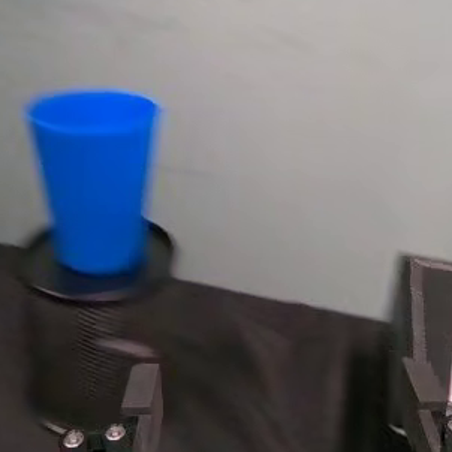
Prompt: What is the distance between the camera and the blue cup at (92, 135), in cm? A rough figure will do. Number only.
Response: 26

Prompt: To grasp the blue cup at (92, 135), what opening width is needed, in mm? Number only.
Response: 49

